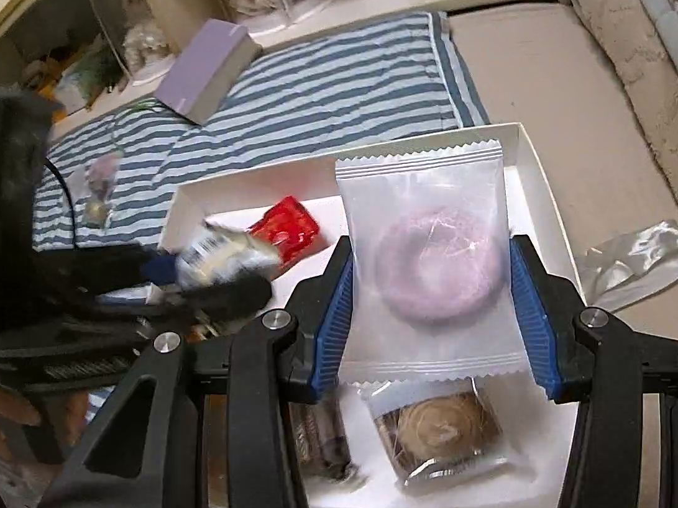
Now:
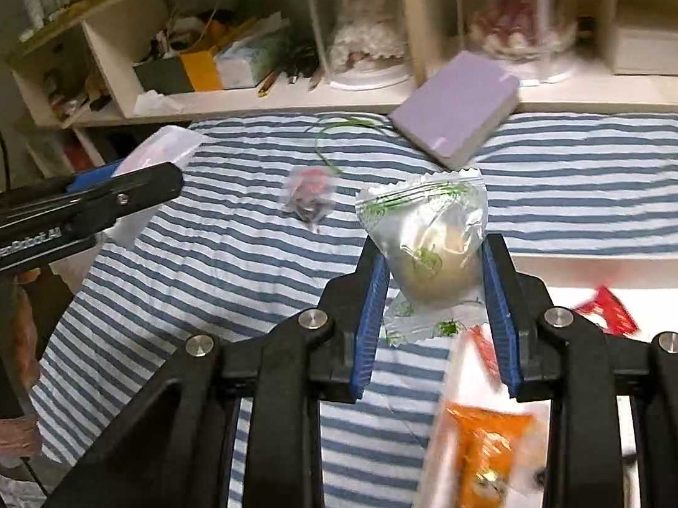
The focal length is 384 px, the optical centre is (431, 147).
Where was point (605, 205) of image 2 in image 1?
[322, 119]
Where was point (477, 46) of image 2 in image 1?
[234, 11]
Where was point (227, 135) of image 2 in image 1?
[63, 151]
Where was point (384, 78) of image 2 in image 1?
[167, 64]
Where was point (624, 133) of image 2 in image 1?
[349, 45]
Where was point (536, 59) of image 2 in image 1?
[280, 5]
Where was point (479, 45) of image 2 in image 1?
[235, 9]
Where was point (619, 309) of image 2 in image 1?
[301, 215]
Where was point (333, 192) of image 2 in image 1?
[118, 170]
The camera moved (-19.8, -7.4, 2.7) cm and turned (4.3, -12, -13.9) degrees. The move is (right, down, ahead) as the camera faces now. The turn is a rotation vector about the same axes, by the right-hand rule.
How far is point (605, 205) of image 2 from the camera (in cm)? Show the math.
Match in image 1: (322, 119)
Lens distortion: too large to triangulate
Depth by eye ≈ 35.1 cm
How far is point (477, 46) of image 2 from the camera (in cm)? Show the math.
Match in image 1: (234, 11)
Lens distortion: too large to triangulate
Depth by eye ≈ 52.5 cm
